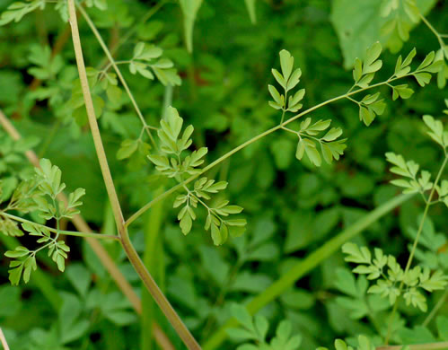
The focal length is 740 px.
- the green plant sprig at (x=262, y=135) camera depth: 10.5in
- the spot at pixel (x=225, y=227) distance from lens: 10.7in
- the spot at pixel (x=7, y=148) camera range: 15.6in
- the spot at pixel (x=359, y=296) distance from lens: 14.2in
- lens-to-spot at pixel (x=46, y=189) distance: 11.0in
